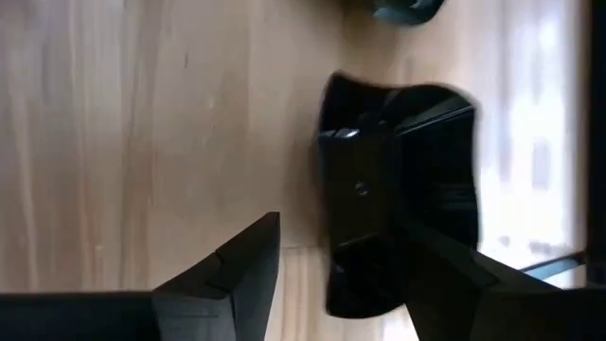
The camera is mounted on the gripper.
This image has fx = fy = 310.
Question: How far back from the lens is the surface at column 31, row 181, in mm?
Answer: Estimated at 91 millimetres.

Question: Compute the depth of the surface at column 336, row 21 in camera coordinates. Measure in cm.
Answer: 14.6 centimetres or so.

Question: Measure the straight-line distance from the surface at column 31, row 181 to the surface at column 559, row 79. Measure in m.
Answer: Close to 0.345 metres.

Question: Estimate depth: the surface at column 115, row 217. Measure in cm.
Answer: It's 10.2 centimetres away.

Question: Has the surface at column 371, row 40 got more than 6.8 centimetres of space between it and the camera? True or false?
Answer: True

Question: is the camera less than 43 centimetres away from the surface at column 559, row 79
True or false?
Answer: True

